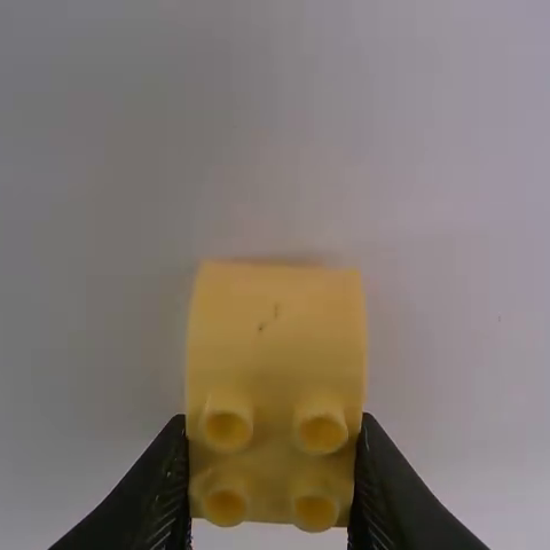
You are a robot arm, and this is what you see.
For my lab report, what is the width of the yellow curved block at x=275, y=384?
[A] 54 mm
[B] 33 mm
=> B
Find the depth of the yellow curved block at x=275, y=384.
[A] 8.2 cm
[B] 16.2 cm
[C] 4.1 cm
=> A
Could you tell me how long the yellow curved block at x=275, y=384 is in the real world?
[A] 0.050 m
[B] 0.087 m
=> A
